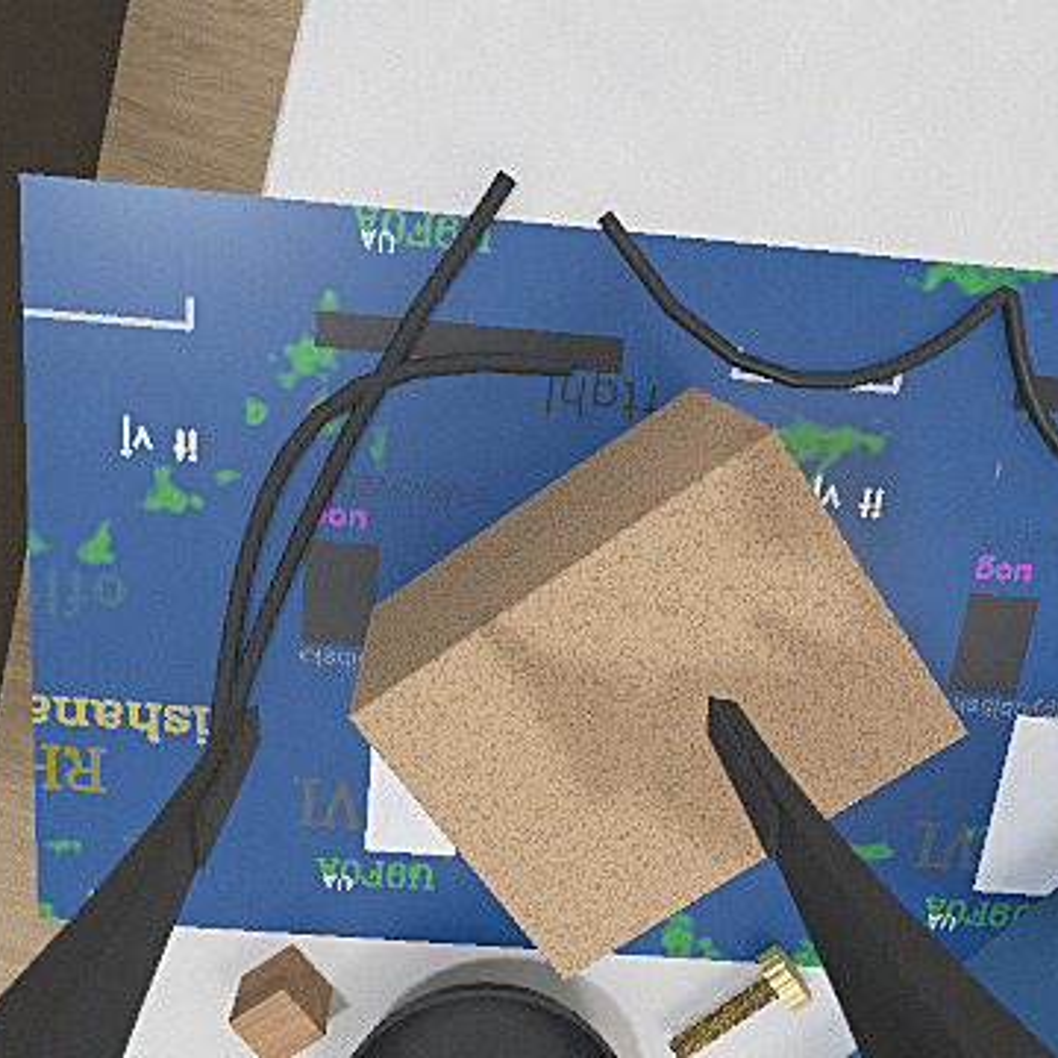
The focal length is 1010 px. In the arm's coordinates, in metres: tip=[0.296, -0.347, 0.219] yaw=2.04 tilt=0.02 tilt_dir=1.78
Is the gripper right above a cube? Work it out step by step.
Cube: at (280, 1006)
Where the gripper would land: (465, 453)
Offset right in the image ≈ -0.075 m
Offset up in the image ≈ -0.208 m
Image right, in the arm's axes = (cos(yaw), sin(yaw)) = (cos(2.04), sin(2.04)) = (-0.452, 0.892)
Image up, in the arm's axes = (-sin(yaw), cos(yaw)) = (-0.892, -0.452)
Move = offset right · image right + offset up · image up = -0.075 · (-0.452, 0.892) + (-0.208) · (-0.892, -0.452) = (0.219, 0.027) m
Goal = tip + move = (0.296, -0.347) + (0.219, 0.027) = (0.515, -0.320) m
Length of the move = √(0.219² + 0.027²) = 0.221 m
Lined up (within 0.02 m)? 0.221 ≥ 0.02, so no
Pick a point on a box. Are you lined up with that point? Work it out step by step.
Box: at (618, 665)
Where the gripper would land: (465, 453)
Offset right in the image ≈ 0.041 m
Offset up in the image ≈ -0.043 m
Image right, in the arm's axes = (cos(yaw), sin(yaw)) = (cos(2.04), sin(2.04)) = (-0.452, 0.892)
Image up, in the arm's axes = (-sin(yaw), cos(yaw)) = (-0.892, -0.452)
Move = offset right · image right + offset up · image up = 0.041 · (-0.452, 0.892) + (-0.043) · (-0.892, -0.452) = (0.020, 0.056) m
Goal = tip + move = (0.296, -0.347) + (0.020, 0.056) = (0.316, -0.291) m
Length of the move = √(0.020² + 0.056²) = 0.059 m
Lined up (within 0.02 m)? 0.059 ≥ 0.02, so no
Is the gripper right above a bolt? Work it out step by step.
Bolt: at (747, 1003)
Where the gripper would land: (465, 453)
Offset right in the image ≈ 0.109 m
Offset up in the image ≈ -0.223 m
Image right, in the arm's axes = (cos(yaw), sin(yaw)) = (cos(2.04), sin(2.04)) = (-0.452, 0.892)
Image up, in the arm's axes = (-sin(yaw), cos(yaw)) = (-0.892, -0.452)
Move = offset right · image right + offset up · image up = 0.109 · (-0.452, 0.892) + (-0.223) · (-0.892, -0.452) = (0.150, 0.198) m
Goal = tip + move = (0.296, -0.347) + (0.150, 0.198) = (0.446, -0.149) m
Length of the move = √(0.150² + 0.198²) = 0.248 m
Lined up (within 0.02 m)? 0.248 ≥ 0.02, so no
